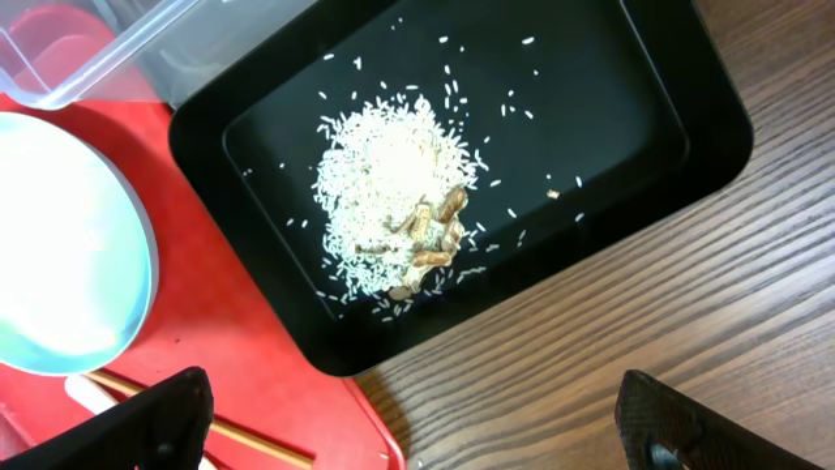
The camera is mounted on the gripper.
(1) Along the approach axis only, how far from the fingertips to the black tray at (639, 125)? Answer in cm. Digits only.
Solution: 17.7
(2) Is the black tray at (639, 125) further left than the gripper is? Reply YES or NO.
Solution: NO
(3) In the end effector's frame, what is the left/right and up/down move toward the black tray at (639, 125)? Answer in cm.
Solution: right 13.0, up 2.7
